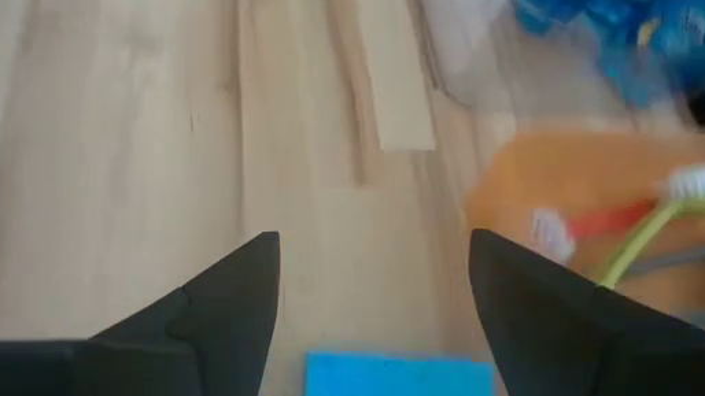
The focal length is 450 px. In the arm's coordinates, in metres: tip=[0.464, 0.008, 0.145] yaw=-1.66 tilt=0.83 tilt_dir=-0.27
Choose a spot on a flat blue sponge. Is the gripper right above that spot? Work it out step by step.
Flat blue sponge: at (398, 382)
Going straight down, the gripper lands at: (300, 328)
Offset right in the picture ≈ 0.051 m
Offset up in the picture ≈ -0.028 m
Picture right, in the arm's axes = (cos(yaw), sin(yaw)) = (cos(-1.66), sin(-1.66)) = (-0.089, -0.996)
Picture up, in the arm's axes = (-sin(yaw), cos(yaw)) = (0.996, -0.089)
Move = offset right × picture right + offset up × picture up = 0.051 × (-0.089, -0.996) + (-0.028) × (0.996, -0.089) = (-0.032, -0.048) m
Goal = tip + move = (0.464, 0.008) + (-0.032, -0.048) = (0.432, -0.040) m
Distance to move = √((-0.032)² + (-0.048)²) = 0.058 m
Lined up (within 0.02 m)? 0.058 ≥ 0.02, so no
